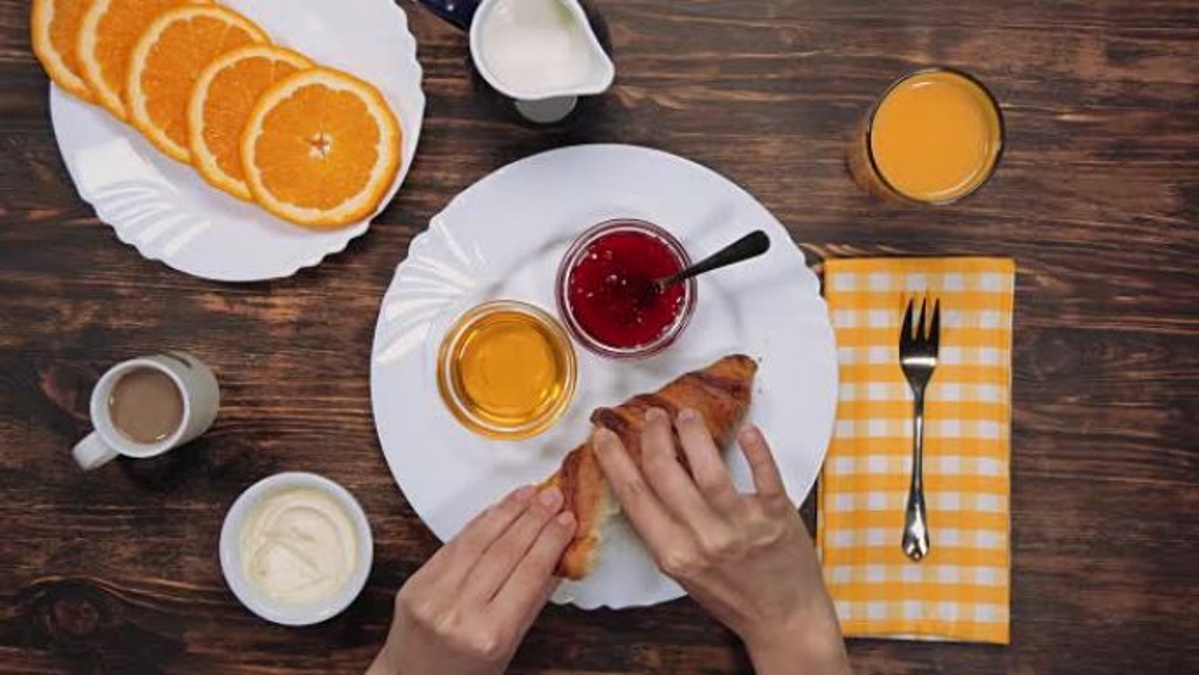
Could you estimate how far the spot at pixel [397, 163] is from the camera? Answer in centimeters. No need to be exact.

I'd estimate 91 cm.

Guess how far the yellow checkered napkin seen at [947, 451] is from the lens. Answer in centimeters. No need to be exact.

The camera is 93 cm from the yellow checkered napkin seen at [947, 451].

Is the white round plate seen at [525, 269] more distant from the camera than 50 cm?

yes

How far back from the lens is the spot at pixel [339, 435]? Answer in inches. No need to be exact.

The depth is 37 in.

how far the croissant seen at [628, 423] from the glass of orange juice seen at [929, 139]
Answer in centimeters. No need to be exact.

Around 23 cm.

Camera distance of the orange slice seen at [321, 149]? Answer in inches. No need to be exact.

Roughly 36 in from the viewpoint.

